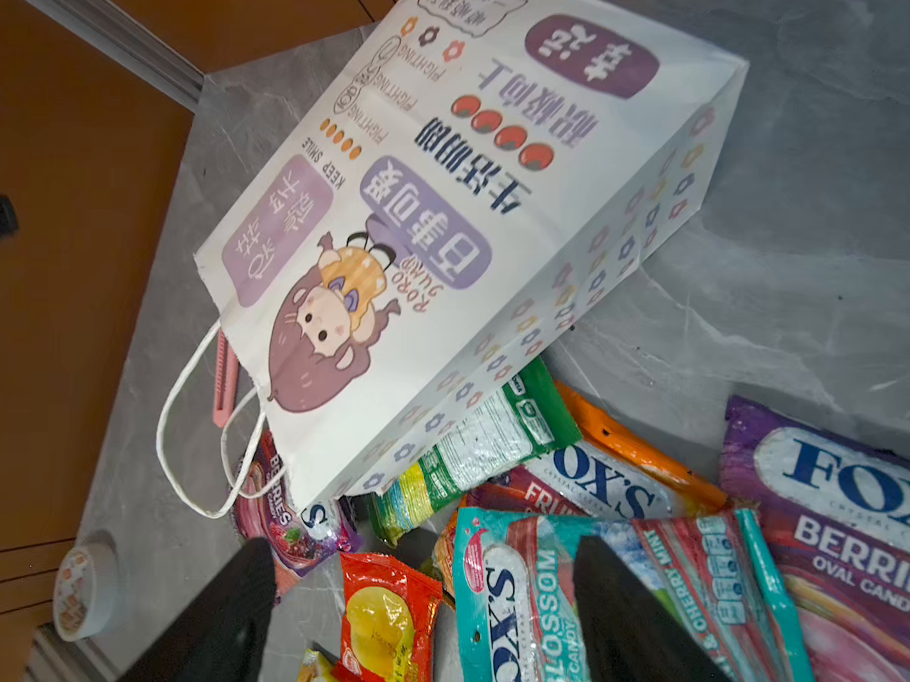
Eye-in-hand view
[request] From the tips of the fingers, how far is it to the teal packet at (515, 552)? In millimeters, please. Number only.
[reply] 178
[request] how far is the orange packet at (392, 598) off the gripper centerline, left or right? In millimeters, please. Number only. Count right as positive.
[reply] -19
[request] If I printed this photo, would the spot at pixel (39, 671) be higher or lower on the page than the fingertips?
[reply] lower
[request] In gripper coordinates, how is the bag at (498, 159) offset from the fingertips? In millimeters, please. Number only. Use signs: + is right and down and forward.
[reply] 39, -57, 151
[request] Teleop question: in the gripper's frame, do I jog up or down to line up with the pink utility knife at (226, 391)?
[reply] down
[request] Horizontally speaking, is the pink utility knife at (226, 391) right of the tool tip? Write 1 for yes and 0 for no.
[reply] 0
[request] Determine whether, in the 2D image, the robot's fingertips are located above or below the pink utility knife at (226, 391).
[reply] below
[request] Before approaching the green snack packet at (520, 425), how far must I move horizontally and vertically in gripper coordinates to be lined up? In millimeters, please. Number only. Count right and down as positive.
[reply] 65, 95
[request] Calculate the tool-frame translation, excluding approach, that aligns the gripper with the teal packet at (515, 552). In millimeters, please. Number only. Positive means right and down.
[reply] 55, 137
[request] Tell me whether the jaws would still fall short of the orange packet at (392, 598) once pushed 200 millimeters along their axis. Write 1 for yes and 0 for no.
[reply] 0
